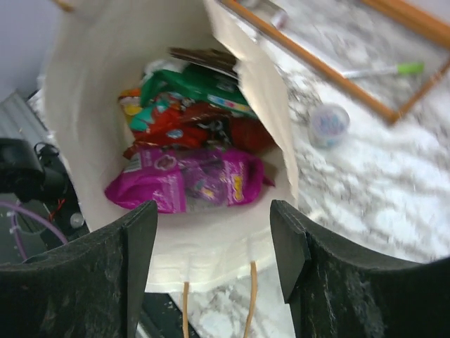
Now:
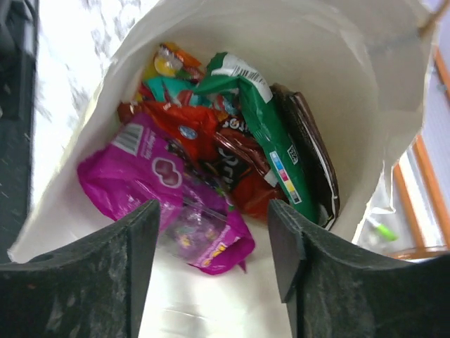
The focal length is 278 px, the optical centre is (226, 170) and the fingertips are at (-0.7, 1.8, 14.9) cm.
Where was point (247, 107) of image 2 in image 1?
[174, 85]
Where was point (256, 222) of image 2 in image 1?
[263, 145]
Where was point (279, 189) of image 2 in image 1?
[242, 114]
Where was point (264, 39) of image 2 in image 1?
[151, 35]
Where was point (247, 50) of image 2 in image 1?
[155, 49]
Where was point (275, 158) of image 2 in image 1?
[213, 98]
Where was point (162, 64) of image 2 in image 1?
[130, 108]
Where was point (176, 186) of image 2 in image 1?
[174, 165]
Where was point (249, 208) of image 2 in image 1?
[248, 141]
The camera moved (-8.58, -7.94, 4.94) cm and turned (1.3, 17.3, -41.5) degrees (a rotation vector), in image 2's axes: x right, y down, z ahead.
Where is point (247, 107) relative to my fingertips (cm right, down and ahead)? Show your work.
Same point in image 1: (174, 85)
Lens distortion: small
Corrected for the turn = (174, 85) rotated by (-1.3, -17.3, 41.5) degrees = (163, 42)
Disparity in x = 163 - 247 = -84 px
Pixels from centre = 163 - 226 = -63 px
Depth = (focal length * move right - pixels from centre * move ahead) / disparity = (278 * (-8.58) - (-63) * 4.94) / (-84) = (-2385.24 - (-311.22)) / (-84) = -2074.02 / (-84) = 24.7 cm
Right of the camera = (x - centre x) * depth / focal length = (247 - 226) * 24.7 / 278 = 1.9 cm
Down from the camera = (y - centre y) * depth / focal length = (107 - 170) * 24.7 / 278 = -5.6 cm
Offset = (right, down, depth) - fingertips = (1.9, -5.6, 24.7) - (-0.7, 1.8, 14.9) = (2.6, -7.4, 9.8) cm
Between the fingers? no
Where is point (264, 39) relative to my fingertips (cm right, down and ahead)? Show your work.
Same point in image 1: (151, 35)
Lens distortion: small
Corrected for the turn = (151, 35) rotated by (-1.3, -17.3, 41.5) degrees = (180, -14)
Disparity in x = 180 - 264 = -84 px
Pixels from centre = 180 - 226 = -46 px
Depth = (focal length * move right - pixels from centre * move ahead) / disparity = (278 * (-8.58) - (-46) * 4.94) / (-84) = (-2385.24 - (-227.24)) / (-84) = -2158 / (-84) = 25.7 cm
Right of the camera = (x - centre x) * depth / focal length = (264 - 226) * 25.7 / 278 = 3.5 cm
Down from the camera = (y - centre y) * depth / focal length = (39 - 170) * 25.7 / 278 = -12.1 cm
Offset = (right, down, depth) - fingertips = (3.5, -12.1, 25.7) - (-0.7, 1.8, 14.9) = (4.2, -13.9, 10.8) cm
Between the fingers? no
